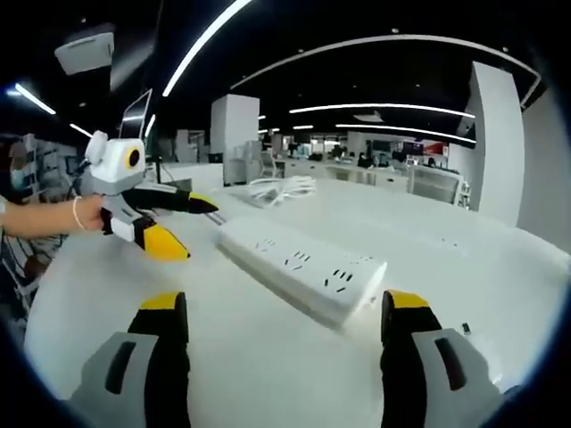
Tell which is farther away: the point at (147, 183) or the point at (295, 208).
the point at (295, 208)
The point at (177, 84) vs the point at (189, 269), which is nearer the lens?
the point at (189, 269)
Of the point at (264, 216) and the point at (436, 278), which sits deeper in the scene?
the point at (264, 216)
